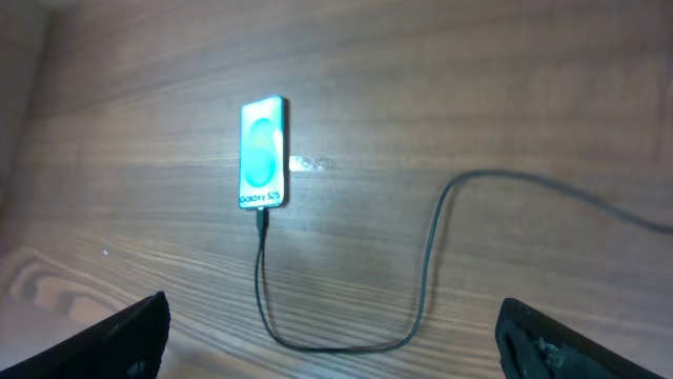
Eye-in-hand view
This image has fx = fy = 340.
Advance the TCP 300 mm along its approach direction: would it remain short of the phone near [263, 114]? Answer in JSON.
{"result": true}
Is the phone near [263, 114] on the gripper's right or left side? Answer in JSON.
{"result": "left"}
